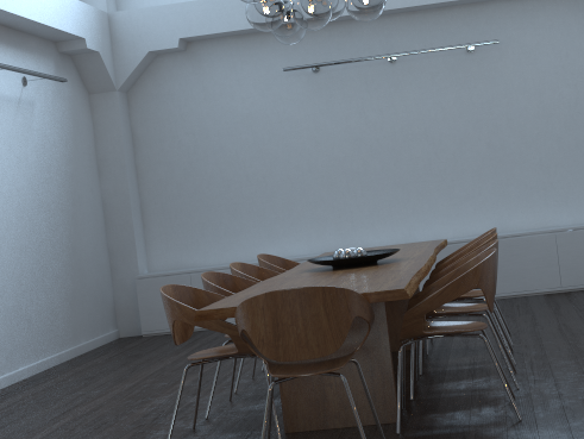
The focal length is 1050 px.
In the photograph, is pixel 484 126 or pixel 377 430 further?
pixel 484 126

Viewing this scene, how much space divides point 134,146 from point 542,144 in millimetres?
4284

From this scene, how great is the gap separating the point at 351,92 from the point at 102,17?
2.64 meters

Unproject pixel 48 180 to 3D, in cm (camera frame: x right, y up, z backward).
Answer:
(-222, 36, -987)

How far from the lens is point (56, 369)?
928 centimetres

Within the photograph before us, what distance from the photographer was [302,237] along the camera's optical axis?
11.1 metres

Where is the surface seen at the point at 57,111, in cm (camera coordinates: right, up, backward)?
(-222, 103, -1027)

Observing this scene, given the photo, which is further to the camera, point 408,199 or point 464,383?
point 408,199

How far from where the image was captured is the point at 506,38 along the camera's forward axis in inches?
417

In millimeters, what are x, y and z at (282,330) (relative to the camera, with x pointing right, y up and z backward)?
(-38, -469, -4502)

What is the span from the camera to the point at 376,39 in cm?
1084

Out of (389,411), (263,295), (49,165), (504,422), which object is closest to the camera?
(263,295)

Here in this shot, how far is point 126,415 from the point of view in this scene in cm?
663

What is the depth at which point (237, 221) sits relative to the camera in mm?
11188

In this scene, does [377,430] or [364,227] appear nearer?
[377,430]

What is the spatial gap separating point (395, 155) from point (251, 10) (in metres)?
4.89

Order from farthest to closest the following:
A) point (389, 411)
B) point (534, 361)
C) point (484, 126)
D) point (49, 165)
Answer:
point (484, 126)
point (49, 165)
point (534, 361)
point (389, 411)

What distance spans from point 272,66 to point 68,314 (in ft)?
10.8

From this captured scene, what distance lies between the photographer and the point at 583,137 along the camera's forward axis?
10491 millimetres

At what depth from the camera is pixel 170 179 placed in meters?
11.3

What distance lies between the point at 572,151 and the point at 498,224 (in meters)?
1.05

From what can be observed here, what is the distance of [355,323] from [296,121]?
5815mm

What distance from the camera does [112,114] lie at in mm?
11076
